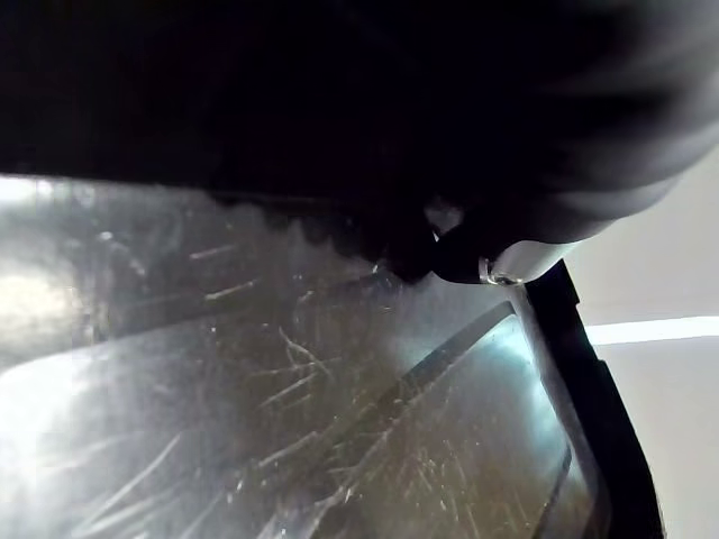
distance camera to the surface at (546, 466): 14.3 cm
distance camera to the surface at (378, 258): 9.8 cm
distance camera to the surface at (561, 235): 8.3 cm
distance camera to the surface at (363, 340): 8.9 cm
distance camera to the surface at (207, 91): 7.0 cm
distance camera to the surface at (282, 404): 7.1 cm
